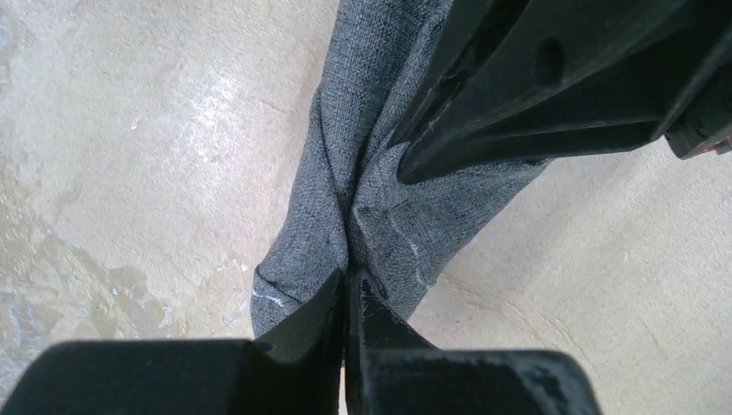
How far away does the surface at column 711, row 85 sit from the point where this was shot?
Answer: Approx. 75 mm
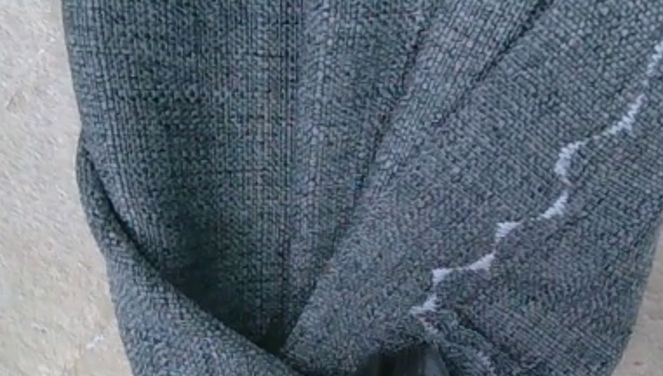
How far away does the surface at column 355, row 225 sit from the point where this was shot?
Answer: Approx. 131 mm
